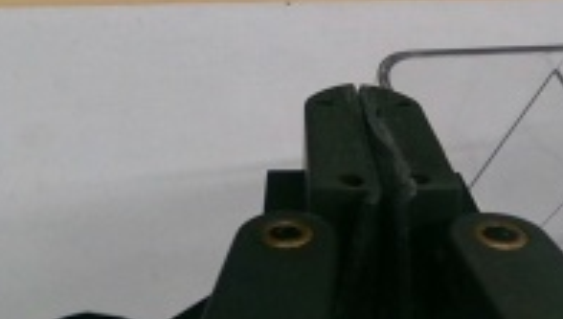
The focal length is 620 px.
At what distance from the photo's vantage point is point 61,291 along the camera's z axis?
0.18m

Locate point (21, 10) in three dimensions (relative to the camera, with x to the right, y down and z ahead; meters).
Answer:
(-0.100, -0.058, 0.242)

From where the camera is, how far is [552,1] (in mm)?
310

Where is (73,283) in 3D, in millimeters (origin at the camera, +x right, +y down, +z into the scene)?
(-59, 35, 182)

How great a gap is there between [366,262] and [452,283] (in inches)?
0.53

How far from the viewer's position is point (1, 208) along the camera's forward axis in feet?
0.63

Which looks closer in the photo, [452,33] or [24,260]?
[24,260]

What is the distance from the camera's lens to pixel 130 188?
204mm

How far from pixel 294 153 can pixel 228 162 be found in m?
0.02

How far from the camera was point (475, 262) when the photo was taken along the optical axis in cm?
6.9

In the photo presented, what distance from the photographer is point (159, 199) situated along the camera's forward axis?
0.667ft

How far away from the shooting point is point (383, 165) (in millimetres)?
91

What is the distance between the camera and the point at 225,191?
0.21m

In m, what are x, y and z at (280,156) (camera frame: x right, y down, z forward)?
(0.000, -0.001, 0.221)

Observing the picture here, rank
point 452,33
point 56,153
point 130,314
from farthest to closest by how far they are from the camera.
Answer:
point 452,33 > point 56,153 > point 130,314

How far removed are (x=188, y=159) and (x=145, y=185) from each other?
0.058ft

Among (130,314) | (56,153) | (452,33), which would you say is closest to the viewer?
(130,314)

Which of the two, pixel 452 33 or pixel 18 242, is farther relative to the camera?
pixel 452 33

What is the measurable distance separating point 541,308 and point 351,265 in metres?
0.03

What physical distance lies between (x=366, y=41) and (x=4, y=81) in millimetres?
143

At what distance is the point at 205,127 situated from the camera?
0.733ft
